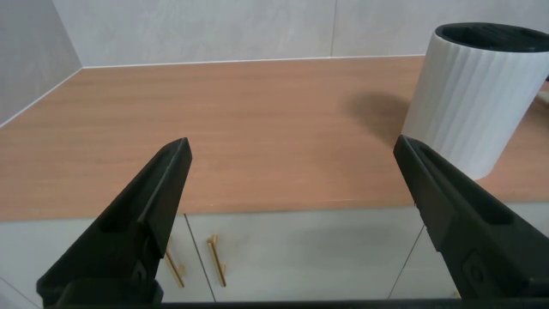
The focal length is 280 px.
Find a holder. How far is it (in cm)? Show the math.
Location: (472, 94)
Edge pixels: (426, 56), (523, 114)
Size in the image = √((523 − 426)² + (114 − 56)²) = 113 px
Physical size ≈ 15.0 cm
Distance = focal length × physical size ÷ size in the image = 280 × 15.0 ÷ 113 = 37.2 cm
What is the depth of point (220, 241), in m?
0.470
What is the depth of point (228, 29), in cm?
82.4
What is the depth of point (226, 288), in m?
0.595
